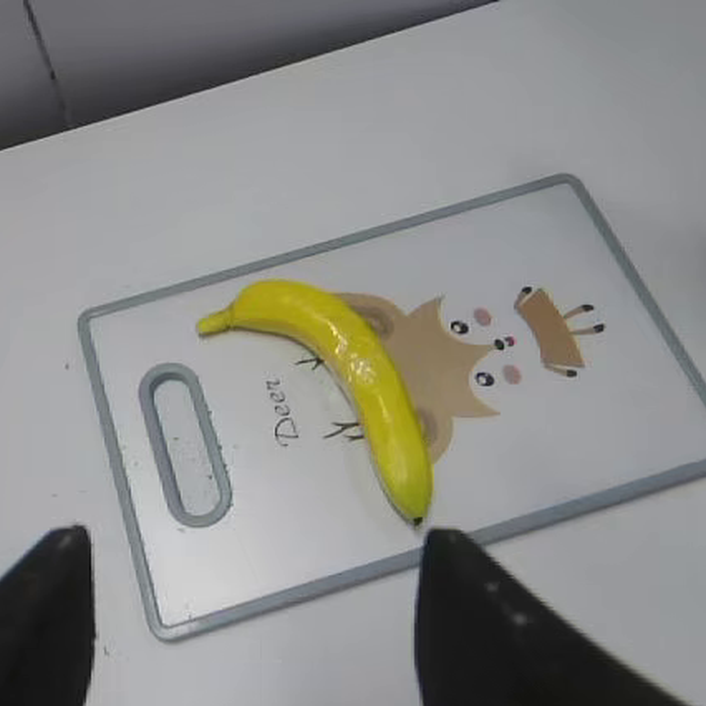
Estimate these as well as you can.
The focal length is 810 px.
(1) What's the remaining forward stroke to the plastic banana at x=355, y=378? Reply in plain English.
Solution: The axial distance from the jaws to the plastic banana at x=355, y=378 is 359 mm.
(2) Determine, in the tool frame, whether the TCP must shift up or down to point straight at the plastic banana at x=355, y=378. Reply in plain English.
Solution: In the tool frame, pointing straight at the plastic banana at x=355, y=378 requires the gripper to move down.
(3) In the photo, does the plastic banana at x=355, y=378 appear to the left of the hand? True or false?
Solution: False.
